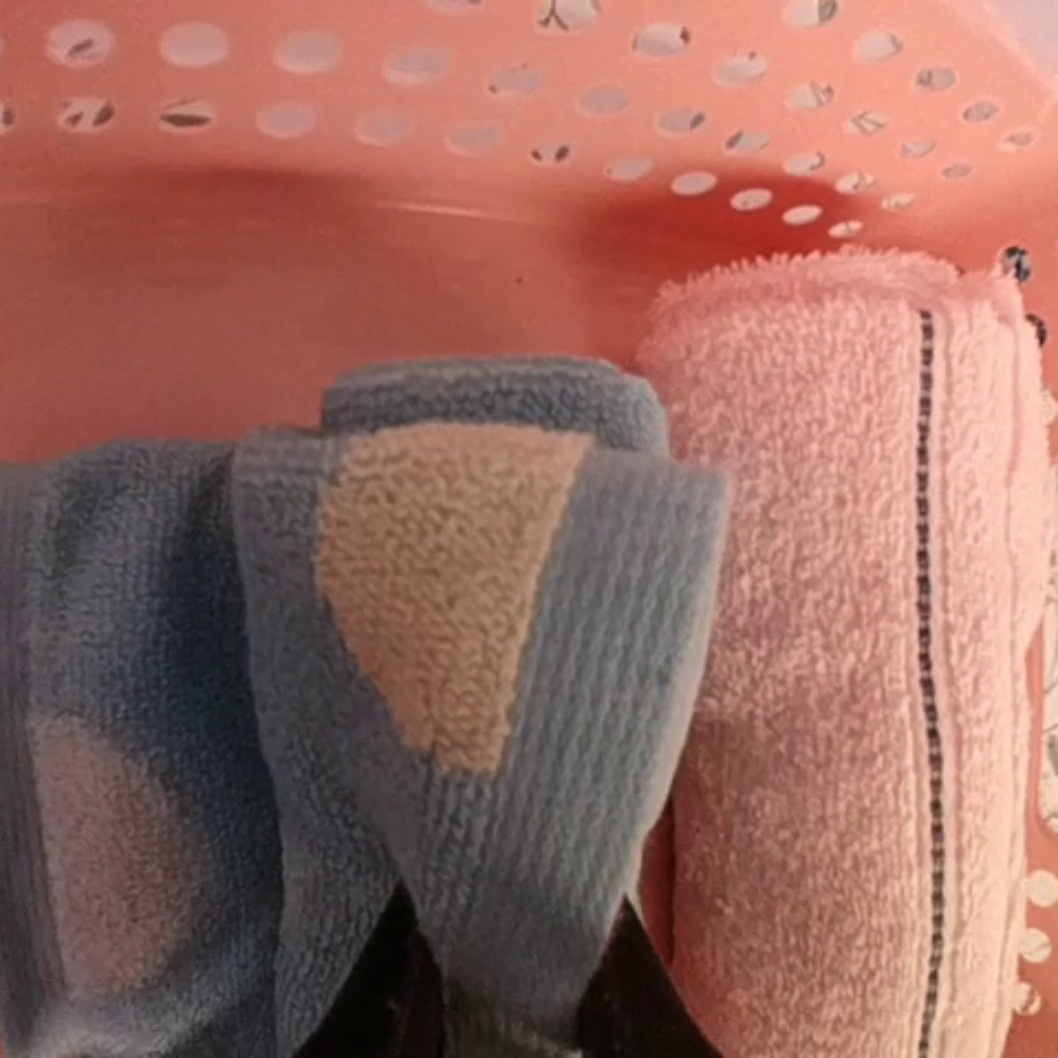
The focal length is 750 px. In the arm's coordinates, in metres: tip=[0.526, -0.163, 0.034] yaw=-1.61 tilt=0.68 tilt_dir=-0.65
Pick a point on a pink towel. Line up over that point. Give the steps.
Pink towel: at (838, 909)
Where the gripper would land: (438, 837)
Error right in the picture ~ 0.045 m
Error up in the picture ~ -0.007 m
Picture right, in the arm's axes = (cos(yaw), sin(yaw)) = (cos(-1.61), sin(-1.61)) = (-0.039, -0.999)
Picture up, in the arm's axes = (-sin(yaw), cos(yaw)) = (0.999, -0.039)
Move = error right * picture right + error up * picture up = 0.045 * (-0.039, -0.999) + (-0.007) * (0.999, -0.039) = (-0.009, -0.045) m
Target = tip + move = (0.526, -0.163) + (-0.009, -0.045) = (0.517, -0.208) m
Distance to move = sqrt((-0.009)**2 + (-0.045)**2) = 0.046 m
Lined up before moving (within 0.02 m)? 0.046 >= 0.02, so no
